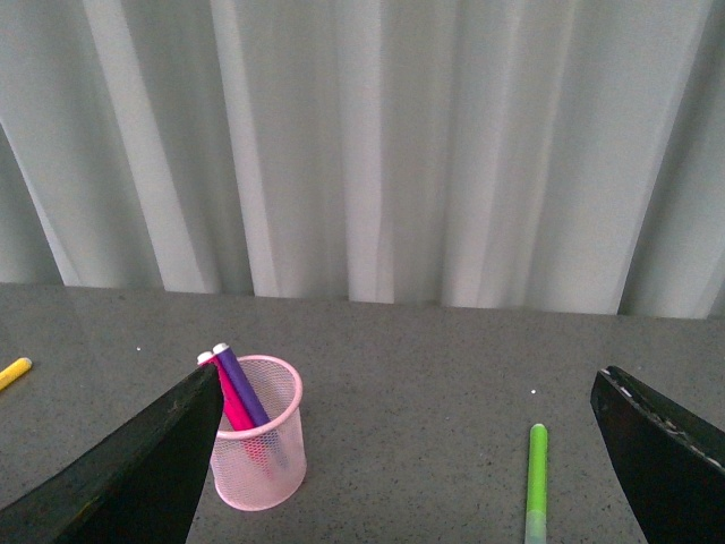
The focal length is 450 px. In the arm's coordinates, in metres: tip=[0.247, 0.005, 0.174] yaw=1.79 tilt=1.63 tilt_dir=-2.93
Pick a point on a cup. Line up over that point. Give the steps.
Cup: at (263, 455)
Where the gripper would land: below the image
Offset right in the image ≈ -0.089 m
Offset up in the image ≈ 0.162 m
Image right, in the arm's axes = (cos(yaw), sin(yaw)) = (cos(1.79), sin(1.79)) = (-0.217, 0.976)
Image up, in the arm's axes = (-sin(yaw), cos(yaw)) = (-0.976, -0.217)
Move = offset right * image right + offset up * image up = -0.089 * (-0.217, 0.976) + 0.162 * (-0.976, -0.217) = (-0.139, -0.122) m
Target = tip + move = (0.247, 0.005) + (-0.139, -0.122) = (0.108, -0.117) m
Distance to move = sqrt((-0.139)^2 + (-0.122)^2) = 0.185 m
Lined up to begin with (within 0.02 m)? 0.185 >= 0.02, so no
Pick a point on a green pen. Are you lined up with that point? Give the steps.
Green pen: at (535, 482)
Where the gripper would land: below the image
Offset right in the image ≈ 0.130 m
Offset up in the image ≈ 0.180 m
Image right, in the arm's axes = (cos(yaw), sin(yaw)) = (cos(1.79), sin(1.79)) = (-0.217, 0.976)
Image up, in the arm's axes = (-sin(yaw), cos(yaw)) = (-0.976, -0.217)
Move = offset right * image right + offset up * image up = 0.130 * (-0.217, 0.976) + 0.180 * (-0.976, -0.217) = (-0.204, 0.088) m
Target = tip + move = (0.247, 0.005) + (-0.204, 0.088) = (0.043, 0.093) m
Distance to move = sqrt((-0.204)^2 + 0.088^2) = 0.222 m
Lined up (within 0.02 m)? 0.222 >= 0.02, so no
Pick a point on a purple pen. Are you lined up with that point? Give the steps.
Purple pen: at (244, 384)
Where the gripper would land: below the image
Offset right in the image ≈ -0.110 m
Offset up in the image ≈ 0.208 m
Image right, in the arm's axes = (cos(yaw), sin(yaw)) = (cos(1.79), sin(1.79)) = (-0.217, 0.976)
Image up, in the arm's axes = (-sin(yaw), cos(yaw)) = (-0.976, -0.217)
Move = offset right * image right + offset up * image up = -0.110 * (-0.217, 0.976) + 0.208 * (-0.976, -0.217) = (-0.179, -0.152) m
Target = tip + move = (0.247, 0.005) + (-0.179, -0.152) = (0.068, -0.147) m
Distance to move = sqrt((-0.179)^2 + (-0.152)^2) = 0.235 m
Lined up (within 0.02 m)? 0.235 >= 0.02, so no
